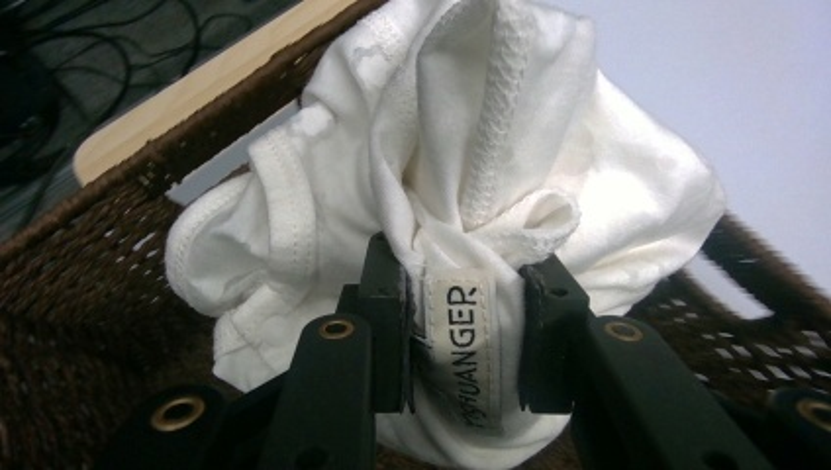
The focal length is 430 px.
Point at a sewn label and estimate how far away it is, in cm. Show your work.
Position in the image: (463, 333)
Edges: (429, 352), (498, 350)
Size in the image = √((498 - 429)² + (352 - 350)²) = 69 px
Real size ≈ 1.4 cm
Depth = focal length · real size / size in the image = 430 · 1.4 / 69 = 8.7 cm
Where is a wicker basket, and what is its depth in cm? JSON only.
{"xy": [104, 339], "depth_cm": 23.3}
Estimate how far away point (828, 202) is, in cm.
29.0
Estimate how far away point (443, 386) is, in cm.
9.2
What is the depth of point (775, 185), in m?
0.295
